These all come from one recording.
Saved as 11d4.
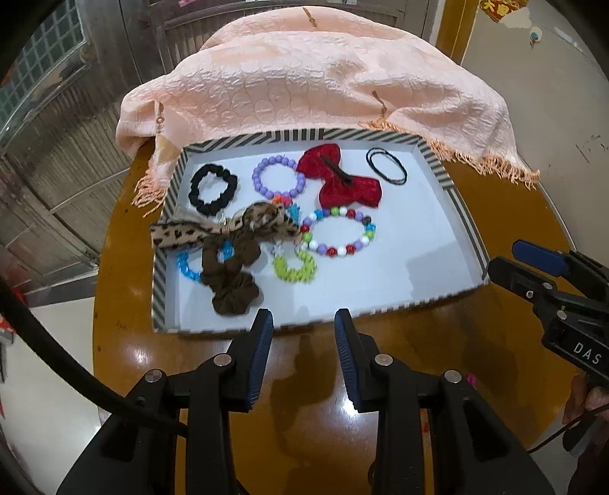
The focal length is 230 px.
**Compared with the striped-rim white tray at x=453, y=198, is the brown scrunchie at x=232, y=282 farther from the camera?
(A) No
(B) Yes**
(A) No

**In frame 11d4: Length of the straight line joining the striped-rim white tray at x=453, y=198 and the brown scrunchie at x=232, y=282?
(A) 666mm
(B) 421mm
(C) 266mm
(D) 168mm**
(C) 266mm

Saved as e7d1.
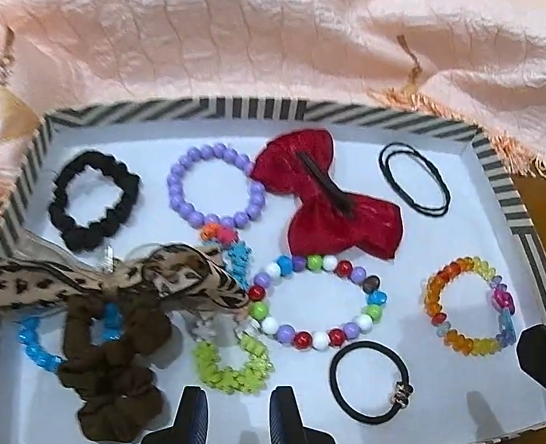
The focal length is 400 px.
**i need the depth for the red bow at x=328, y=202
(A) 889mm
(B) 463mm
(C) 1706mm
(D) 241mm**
(D) 241mm

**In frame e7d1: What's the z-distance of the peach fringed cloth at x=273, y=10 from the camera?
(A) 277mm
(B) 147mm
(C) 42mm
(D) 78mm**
(A) 277mm

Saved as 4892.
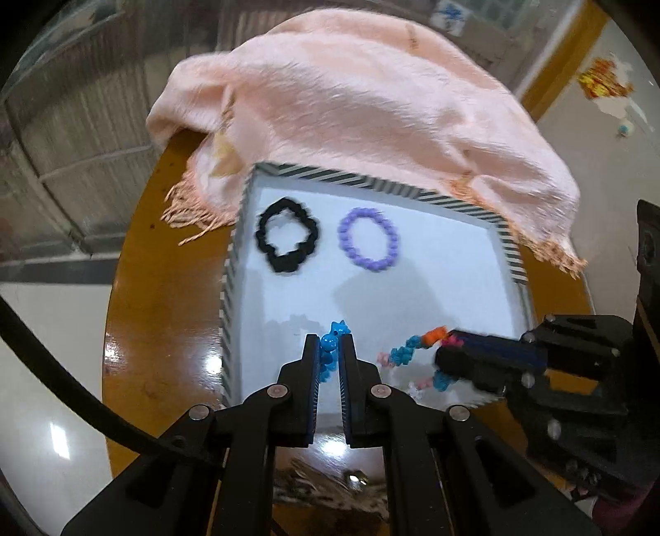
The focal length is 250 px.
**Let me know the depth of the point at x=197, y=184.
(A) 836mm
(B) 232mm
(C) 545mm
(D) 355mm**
(B) 232mm

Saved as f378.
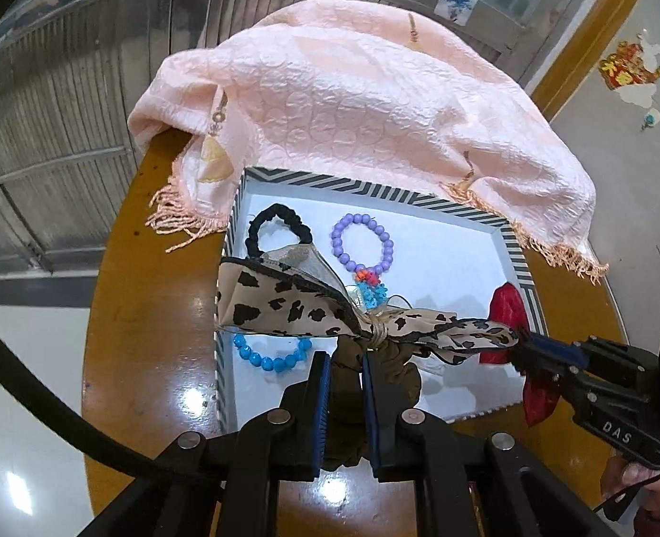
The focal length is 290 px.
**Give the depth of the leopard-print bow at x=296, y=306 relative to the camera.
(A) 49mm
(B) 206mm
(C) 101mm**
(C) 101mm

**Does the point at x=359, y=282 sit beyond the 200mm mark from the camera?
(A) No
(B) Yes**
(B) Yes

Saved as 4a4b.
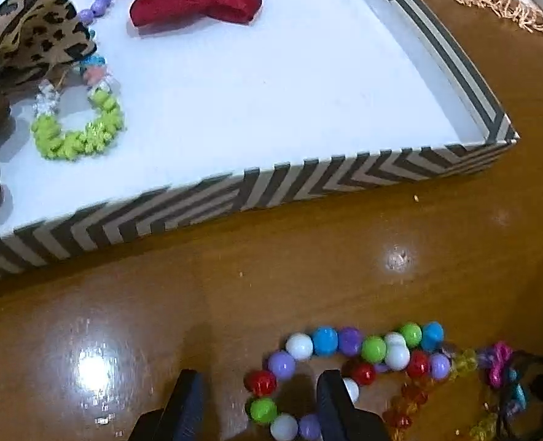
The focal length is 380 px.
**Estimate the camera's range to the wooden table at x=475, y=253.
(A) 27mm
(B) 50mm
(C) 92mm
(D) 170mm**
(D) 170mm

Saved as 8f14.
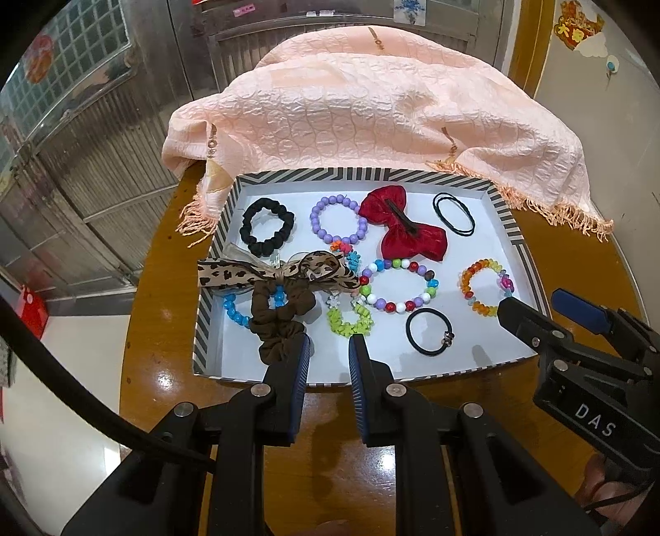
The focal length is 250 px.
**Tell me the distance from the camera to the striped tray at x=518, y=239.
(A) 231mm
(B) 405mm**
(A) 231mm

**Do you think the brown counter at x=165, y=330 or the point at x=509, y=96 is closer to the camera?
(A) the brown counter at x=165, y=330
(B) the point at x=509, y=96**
(A) the brown counter at x=165, y=330

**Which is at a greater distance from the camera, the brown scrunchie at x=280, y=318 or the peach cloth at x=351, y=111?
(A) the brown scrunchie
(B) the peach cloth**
(B) the peach cloth

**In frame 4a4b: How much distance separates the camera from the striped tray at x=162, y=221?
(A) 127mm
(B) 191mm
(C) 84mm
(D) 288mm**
(A) 127mm

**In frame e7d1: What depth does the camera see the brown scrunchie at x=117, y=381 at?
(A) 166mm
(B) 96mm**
(A) 166mm

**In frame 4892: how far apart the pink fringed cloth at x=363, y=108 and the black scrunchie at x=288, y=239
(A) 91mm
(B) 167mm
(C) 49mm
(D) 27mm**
(B) 167mm

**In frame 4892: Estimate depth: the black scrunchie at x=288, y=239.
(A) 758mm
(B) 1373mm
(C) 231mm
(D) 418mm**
(C) 231mm

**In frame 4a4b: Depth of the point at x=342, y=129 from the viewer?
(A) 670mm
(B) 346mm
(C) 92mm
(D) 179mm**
(D) 179mm

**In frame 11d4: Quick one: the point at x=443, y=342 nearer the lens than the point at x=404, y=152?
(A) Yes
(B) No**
(A) Yes

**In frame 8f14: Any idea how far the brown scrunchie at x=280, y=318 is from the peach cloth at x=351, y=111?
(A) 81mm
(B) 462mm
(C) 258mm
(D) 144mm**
(C) 258mm

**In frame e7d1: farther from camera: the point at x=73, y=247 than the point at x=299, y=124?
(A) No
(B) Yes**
(A) No

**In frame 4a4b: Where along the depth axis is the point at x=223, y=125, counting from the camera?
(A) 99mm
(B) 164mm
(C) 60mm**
(B) 164mm

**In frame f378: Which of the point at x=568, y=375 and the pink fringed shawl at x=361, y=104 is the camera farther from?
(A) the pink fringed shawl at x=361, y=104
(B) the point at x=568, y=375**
(A) the pink fringed shawl at x=361, y=104

